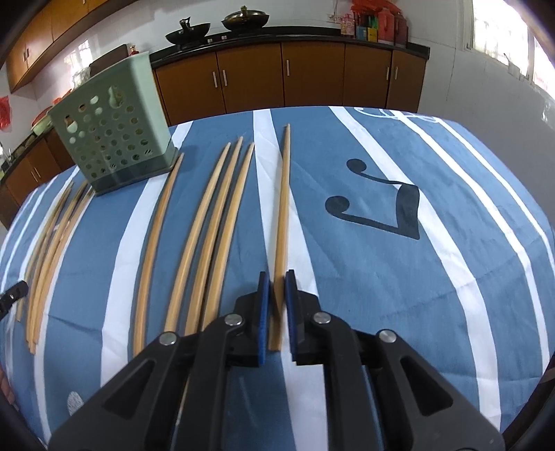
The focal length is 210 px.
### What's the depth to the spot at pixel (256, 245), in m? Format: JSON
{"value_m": 0.150}

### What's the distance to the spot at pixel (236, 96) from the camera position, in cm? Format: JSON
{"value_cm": 112.0}

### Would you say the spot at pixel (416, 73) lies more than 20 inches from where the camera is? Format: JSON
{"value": true}

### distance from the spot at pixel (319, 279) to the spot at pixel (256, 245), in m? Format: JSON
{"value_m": 0.050}

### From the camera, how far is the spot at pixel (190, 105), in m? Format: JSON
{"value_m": 1.095}

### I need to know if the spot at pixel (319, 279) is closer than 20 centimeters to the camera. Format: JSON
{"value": true}

